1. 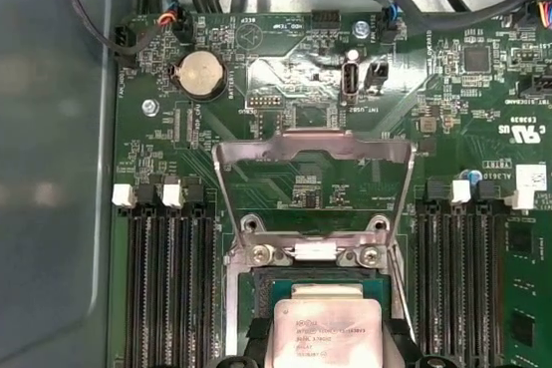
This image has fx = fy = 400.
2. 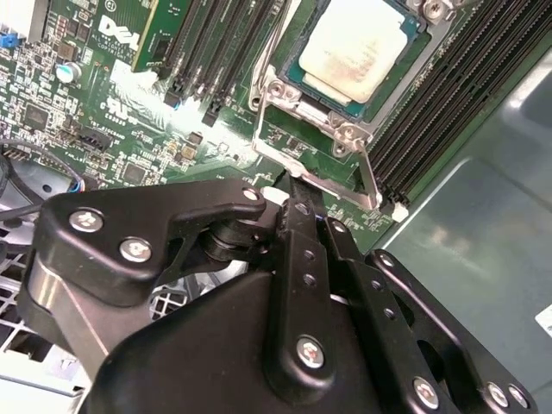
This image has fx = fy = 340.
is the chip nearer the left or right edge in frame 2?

Left.

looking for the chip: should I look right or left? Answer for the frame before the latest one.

Right.

